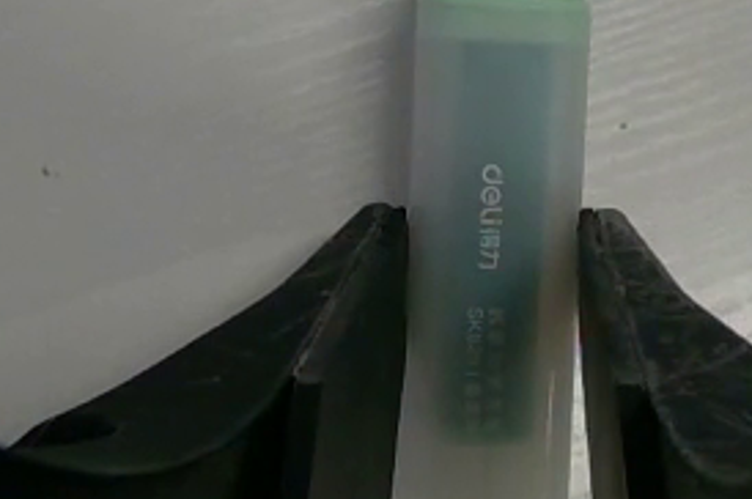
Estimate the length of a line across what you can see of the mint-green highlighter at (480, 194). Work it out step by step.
True size ≈ 2.3 cm
Opposite edges: (409, 191), (579, 199)
Size in pixels = sqrt((579 - 409)^2 + (199 - 191)^2) = 170 px
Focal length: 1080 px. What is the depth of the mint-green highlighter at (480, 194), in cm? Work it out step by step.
Depth = focal length * true size / size in pixels = 1080 * 2.3 / 170 = 14.6 cm
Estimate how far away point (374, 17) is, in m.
0.16
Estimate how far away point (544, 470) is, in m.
0.15
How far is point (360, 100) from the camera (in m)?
0.15
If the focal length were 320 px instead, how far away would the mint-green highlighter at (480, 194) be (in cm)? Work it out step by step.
Depth = focal length * true size / size in pixels = 320 * 2.3 / 170 = 4.3 cm
